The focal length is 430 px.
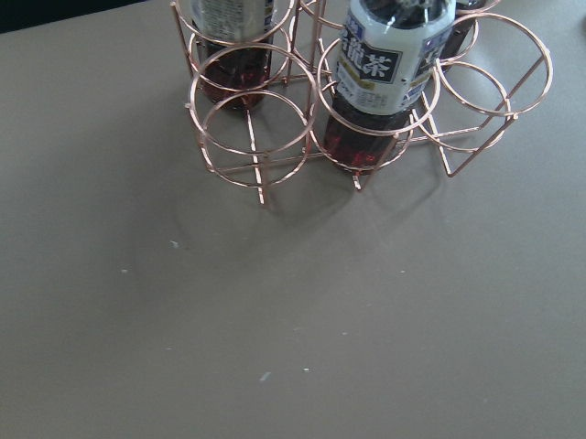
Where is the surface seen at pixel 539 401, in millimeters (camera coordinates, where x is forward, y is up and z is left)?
(353, -150, -205)

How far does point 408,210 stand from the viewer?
0.403 metres

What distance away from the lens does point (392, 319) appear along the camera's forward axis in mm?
366

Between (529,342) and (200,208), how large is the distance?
1.026 ft

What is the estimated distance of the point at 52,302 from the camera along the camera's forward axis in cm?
35.0

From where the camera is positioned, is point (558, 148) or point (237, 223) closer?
point (237, 223)

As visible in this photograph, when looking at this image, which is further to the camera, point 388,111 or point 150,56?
point 150,56

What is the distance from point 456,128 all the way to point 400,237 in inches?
5.53

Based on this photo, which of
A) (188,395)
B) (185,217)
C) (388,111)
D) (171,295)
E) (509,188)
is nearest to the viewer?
(388,111)

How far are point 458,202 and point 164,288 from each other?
283 mm

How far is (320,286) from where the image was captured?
0.370m

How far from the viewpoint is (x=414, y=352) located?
0.358 meters

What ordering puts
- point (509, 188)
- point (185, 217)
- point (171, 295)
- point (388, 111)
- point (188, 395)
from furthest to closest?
1. point (509, 188)
2. point (185, 217)
3. point (171, 295)
4. point (188, 395)
5. point (388, 111)

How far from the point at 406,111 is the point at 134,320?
0.882 feet

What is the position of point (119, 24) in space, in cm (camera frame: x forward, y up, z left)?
(45.6, 21.3, 18.7)

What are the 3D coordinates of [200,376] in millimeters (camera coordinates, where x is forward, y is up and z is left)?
(338, -123, 73)

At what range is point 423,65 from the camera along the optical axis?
260 millimetres

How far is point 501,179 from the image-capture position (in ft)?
1.388

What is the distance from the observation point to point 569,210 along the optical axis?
16.42 inches

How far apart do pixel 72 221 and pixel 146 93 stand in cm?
14.7

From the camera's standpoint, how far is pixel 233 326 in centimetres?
35.2

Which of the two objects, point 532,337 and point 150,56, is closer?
point 532,337

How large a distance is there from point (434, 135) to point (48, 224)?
370 millimetres
